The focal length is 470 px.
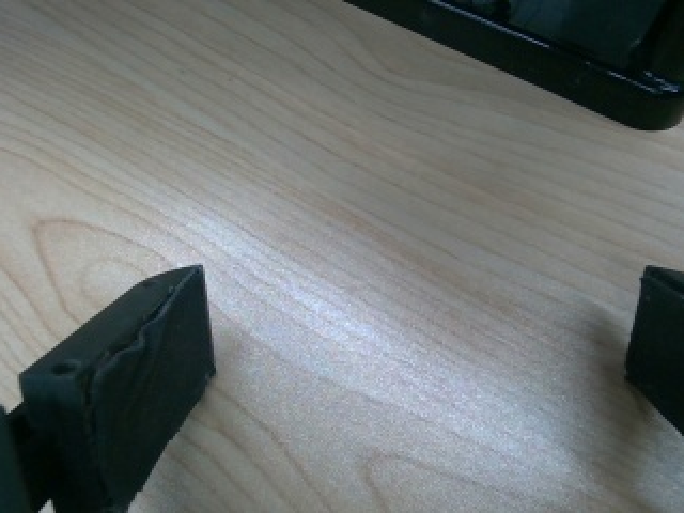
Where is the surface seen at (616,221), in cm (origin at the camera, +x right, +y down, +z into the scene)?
(6.8, -0.9, 10.9)

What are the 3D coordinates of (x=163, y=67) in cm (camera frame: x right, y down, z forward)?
(-5.4, -5.8, 14.6)

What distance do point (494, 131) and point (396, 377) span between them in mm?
73

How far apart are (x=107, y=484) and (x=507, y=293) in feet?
0.267

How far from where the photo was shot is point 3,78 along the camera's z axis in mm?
148

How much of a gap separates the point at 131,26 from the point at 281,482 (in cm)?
14.7

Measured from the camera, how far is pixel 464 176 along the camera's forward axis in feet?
0.389

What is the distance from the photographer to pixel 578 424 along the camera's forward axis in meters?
0.089

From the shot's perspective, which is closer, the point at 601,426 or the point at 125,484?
the point at 125,484

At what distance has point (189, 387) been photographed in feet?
0.266

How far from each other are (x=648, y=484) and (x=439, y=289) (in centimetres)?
5.5

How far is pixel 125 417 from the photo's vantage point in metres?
0.062

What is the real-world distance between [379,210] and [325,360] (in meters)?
0.039

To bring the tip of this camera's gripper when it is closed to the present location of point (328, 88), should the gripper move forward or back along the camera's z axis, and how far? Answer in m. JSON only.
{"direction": "forward", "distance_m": 0.026}

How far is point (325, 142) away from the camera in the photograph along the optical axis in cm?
12.7

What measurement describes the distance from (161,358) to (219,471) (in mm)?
34

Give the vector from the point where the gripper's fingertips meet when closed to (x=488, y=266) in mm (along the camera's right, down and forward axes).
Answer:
(16, -4, -5)

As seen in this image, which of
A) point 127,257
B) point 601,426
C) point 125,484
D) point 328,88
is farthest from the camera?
point 328,88

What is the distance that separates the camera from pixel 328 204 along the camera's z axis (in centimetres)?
11.8

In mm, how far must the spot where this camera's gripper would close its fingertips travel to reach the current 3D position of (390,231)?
14

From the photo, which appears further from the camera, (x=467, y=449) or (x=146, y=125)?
(x=146, y=125)

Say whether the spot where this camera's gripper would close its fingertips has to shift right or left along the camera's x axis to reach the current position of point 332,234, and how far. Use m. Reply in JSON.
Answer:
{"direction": "left", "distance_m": 0.020}

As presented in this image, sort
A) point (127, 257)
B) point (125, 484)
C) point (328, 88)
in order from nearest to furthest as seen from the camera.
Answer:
point (125, 484) < point (127, 257) < point (328, 88)

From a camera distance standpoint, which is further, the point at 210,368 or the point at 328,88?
the point at 328,88

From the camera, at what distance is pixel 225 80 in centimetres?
14.1

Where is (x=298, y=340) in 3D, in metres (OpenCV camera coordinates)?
(-0.009, 0.018, 0.102)

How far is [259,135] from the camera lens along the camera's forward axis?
130 millimetres
